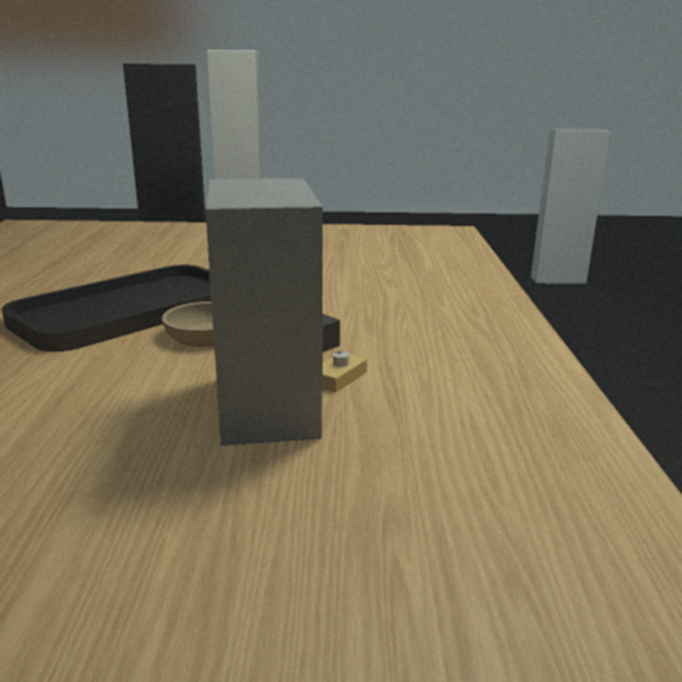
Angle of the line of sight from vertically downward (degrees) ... 67 degrees
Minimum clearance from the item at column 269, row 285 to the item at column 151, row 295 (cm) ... 18.3 cm
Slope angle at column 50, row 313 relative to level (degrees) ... 0 degrees
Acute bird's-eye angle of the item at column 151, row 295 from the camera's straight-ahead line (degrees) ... 44 degrees
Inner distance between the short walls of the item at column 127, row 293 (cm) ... 27.7 cm
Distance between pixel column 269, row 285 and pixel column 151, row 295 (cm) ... 45.7 cm
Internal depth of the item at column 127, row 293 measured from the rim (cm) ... 1.6 cm
